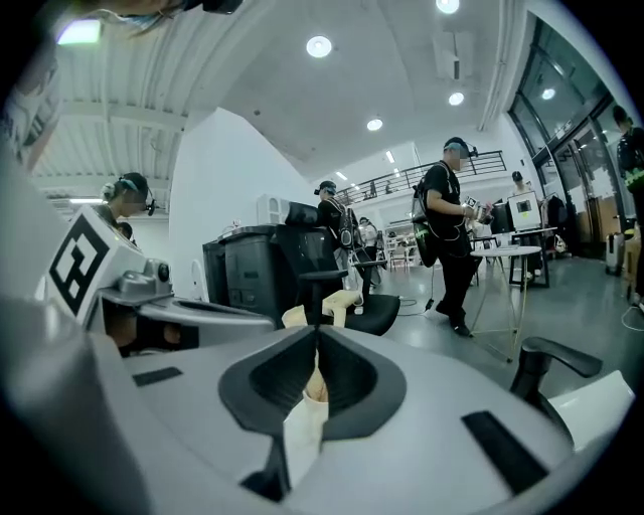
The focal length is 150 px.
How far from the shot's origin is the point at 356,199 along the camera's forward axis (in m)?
6.327

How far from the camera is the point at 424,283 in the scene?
8.718 ft

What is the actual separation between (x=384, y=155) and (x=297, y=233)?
6509mm

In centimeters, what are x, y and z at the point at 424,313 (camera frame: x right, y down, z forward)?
(115.3, 65.4, 145.6)

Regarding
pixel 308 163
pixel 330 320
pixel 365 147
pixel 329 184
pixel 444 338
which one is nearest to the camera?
pixel 330 320

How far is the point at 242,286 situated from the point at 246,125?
335.5cm

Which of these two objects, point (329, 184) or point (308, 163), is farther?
point (308, 163)

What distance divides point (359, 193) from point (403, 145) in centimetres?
270.2

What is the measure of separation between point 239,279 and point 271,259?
0.956 ft

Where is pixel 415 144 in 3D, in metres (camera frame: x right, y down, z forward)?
(3.699, -4.371, 4.650)

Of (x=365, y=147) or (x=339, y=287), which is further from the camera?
(x=365, y=147)

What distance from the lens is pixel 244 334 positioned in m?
0.093

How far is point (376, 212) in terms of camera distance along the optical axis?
5.666 meters

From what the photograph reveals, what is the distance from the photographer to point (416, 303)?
1.799 metres

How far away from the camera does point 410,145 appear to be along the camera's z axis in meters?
4.758

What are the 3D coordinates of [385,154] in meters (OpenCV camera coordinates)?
(2.665, -4.154, 5.330)

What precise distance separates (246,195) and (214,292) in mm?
1683

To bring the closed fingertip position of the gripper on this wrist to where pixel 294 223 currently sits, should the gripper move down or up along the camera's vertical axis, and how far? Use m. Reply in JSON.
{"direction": "up", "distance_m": 0.276}

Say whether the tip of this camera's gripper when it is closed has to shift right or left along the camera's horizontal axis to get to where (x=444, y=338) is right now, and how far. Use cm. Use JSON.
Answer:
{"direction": "right", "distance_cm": 98.5}

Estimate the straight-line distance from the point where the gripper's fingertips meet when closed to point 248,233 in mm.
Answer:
1009

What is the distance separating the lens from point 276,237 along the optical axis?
93.9 centimetres

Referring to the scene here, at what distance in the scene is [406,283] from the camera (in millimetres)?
2976

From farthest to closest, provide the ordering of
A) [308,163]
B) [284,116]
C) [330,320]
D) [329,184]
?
[308,163] → [284,116] → [329,184] → [330,320]

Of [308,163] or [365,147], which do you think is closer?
[365,147]

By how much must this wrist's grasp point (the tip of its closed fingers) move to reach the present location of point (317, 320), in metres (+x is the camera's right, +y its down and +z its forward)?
(-0.011, 0.255, 0.577)

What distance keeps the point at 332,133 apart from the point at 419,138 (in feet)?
11.221

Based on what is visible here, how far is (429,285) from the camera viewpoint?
246.0 cm
